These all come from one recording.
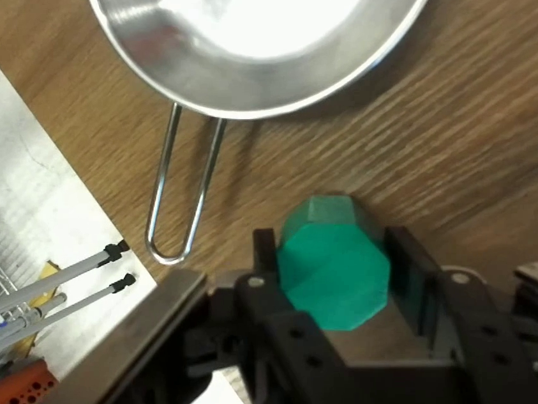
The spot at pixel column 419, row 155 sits 7.4 in from the camera.
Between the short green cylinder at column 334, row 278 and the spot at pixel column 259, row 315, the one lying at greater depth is the short green cylinder at column 334, row 278.
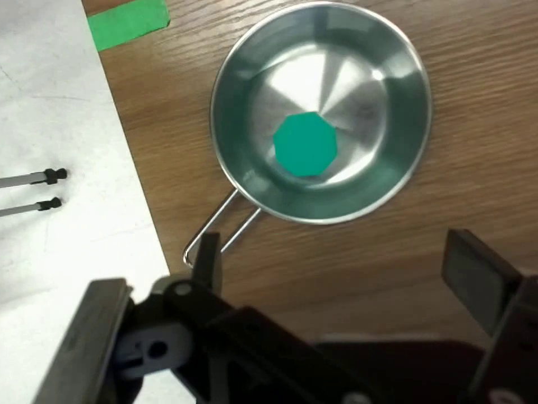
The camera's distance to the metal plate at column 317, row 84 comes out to 11.2 in.
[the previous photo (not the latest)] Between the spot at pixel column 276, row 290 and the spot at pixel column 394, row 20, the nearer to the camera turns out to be the spot at pixel column 276, row 290.
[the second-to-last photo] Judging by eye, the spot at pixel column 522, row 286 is 4.9 in from the camera.
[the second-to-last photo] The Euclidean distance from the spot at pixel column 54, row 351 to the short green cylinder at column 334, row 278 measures 51.4 in.
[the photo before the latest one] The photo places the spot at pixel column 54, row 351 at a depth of 49.2 in.
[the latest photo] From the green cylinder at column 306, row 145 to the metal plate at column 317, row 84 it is 1.7 in.
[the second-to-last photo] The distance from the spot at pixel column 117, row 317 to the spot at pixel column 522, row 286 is 45.6 in.
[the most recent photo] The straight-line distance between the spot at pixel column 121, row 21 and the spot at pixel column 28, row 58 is 37.1 in.
